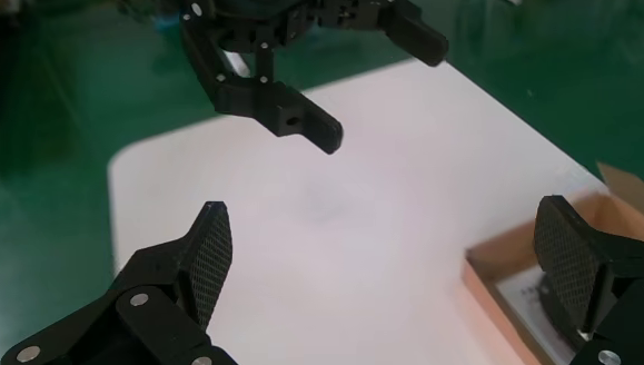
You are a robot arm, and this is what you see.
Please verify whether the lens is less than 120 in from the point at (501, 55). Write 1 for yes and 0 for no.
1

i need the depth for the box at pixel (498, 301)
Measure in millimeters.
454 mm

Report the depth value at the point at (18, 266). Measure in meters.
1.592 m

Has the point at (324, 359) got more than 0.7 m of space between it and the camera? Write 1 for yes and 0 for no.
0

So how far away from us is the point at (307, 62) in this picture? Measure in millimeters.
2416 mm

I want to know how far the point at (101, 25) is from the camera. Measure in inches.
120.8 in

